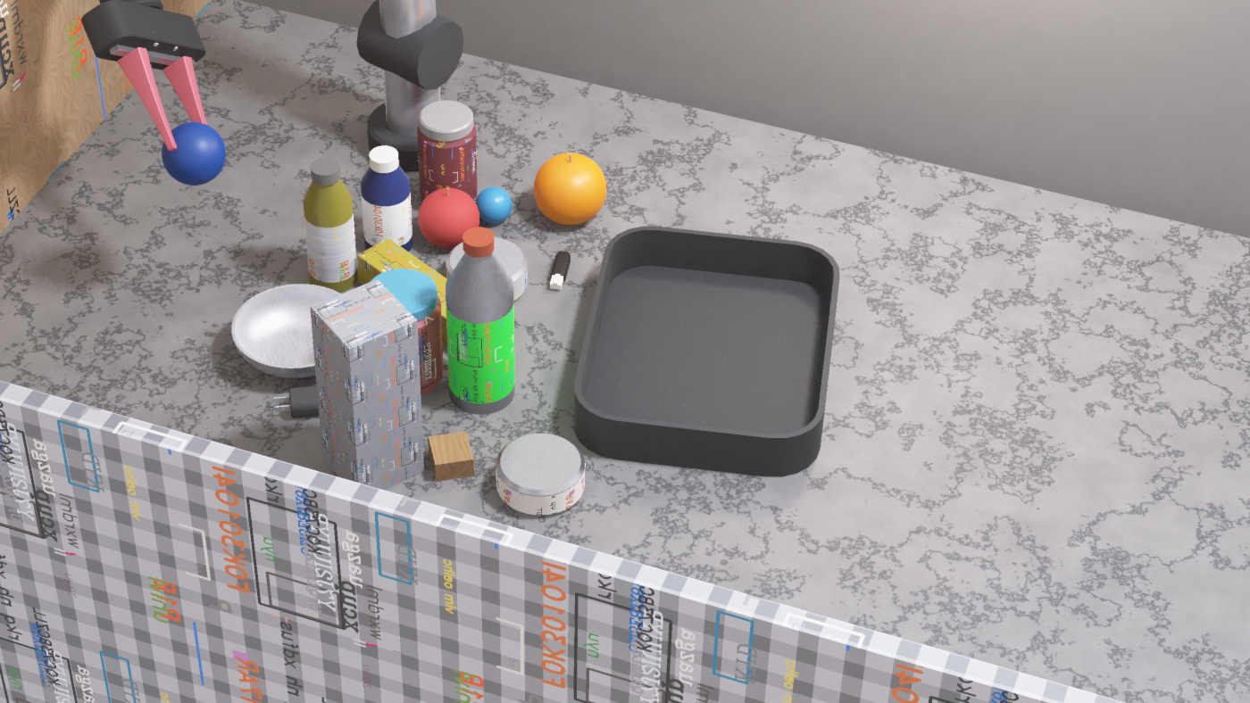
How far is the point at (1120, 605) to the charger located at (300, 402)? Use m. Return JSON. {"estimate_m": 0.8}
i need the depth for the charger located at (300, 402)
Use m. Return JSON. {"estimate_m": 2.4}
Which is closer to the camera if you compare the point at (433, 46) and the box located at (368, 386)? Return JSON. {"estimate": "box located at (368, 386)"}
